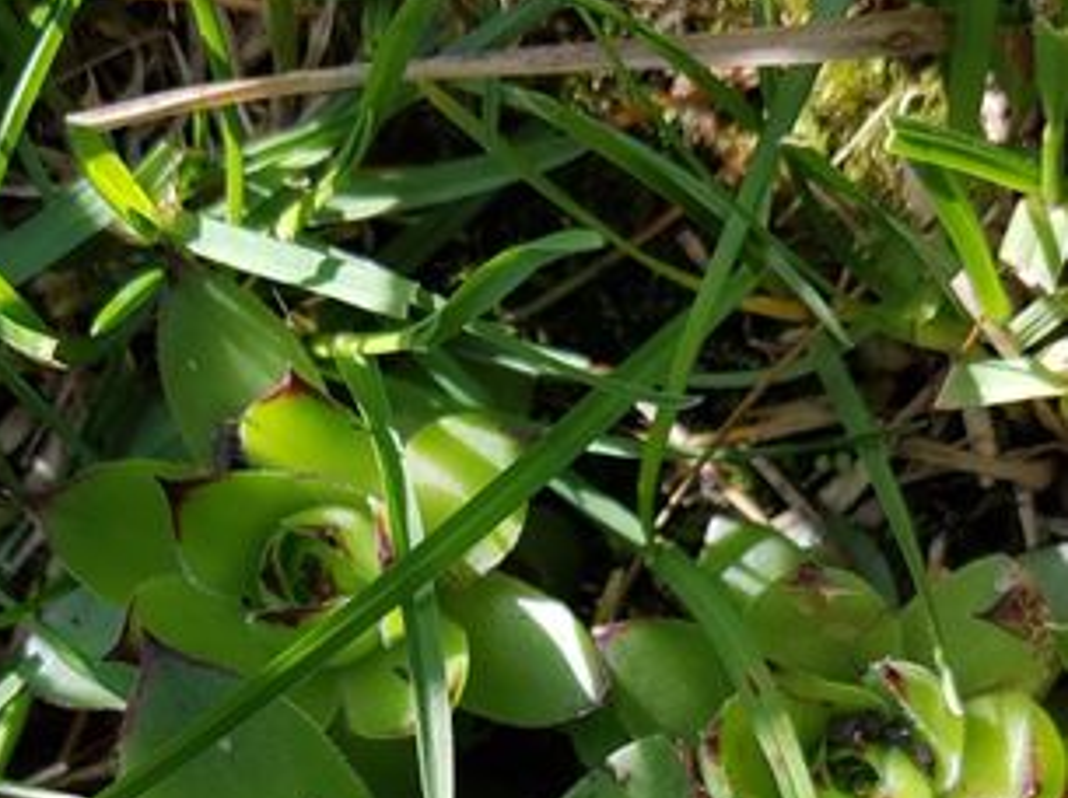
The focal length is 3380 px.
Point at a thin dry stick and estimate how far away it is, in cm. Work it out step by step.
Pixel: (565, 64)
Edges: (68, 120), (943, 29)
Size in the image = sqrt((943 - 68)^2 + (120 - 29)^2) = 880 px
Physical size: about 9.0 cm
Distance from the camera = focal length * physical size / size in the image = 3380 * 9.0 / 880 = 34.6 cm
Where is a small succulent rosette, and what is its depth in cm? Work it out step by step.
Pixel: (320, 537)
Edges: (96, 467), (600, 684)
Size in the image = sqrt((600 - 96)^2 + (684 - 467)^2) = 549 px
Physical size: about 6.0 cm
Distance from the camera = focal length * physical size / size in the image = 3380 * 6.0 / 549 = 36.9 cm
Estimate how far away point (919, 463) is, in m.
0.388
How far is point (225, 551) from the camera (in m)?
0.366
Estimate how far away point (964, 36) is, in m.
0.347
